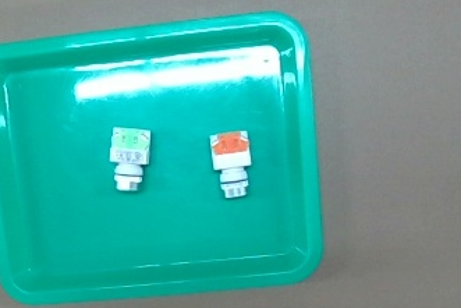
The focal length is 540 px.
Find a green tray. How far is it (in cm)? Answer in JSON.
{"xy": [155, 265], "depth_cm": 57.1}
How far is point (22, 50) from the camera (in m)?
0.524
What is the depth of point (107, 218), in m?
0.568
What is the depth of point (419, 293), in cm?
55.8
